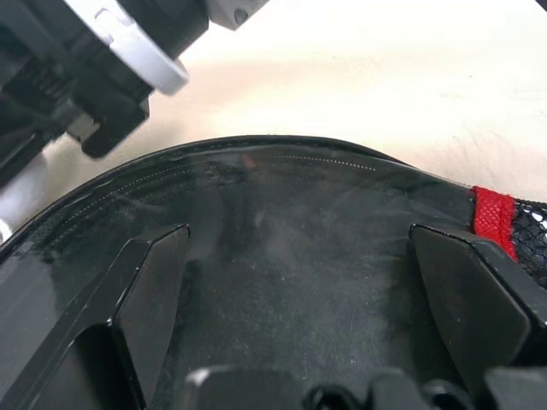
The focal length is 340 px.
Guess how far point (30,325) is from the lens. From the lens, point (30,325) is about 9.5 cm away.
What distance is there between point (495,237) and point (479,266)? The distance separating point (495,237) and point (479,266) is roughly 3.9 cm.
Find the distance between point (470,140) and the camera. The range from the camera to point (470,140) is 15.8 cm.
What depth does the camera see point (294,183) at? In camera coordinates, point (294,183) has a depth of 12.0 cm.
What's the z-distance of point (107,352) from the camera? From where the picture was taken, point (107,352) is about 5.8 cm away.
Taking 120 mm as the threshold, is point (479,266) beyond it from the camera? No
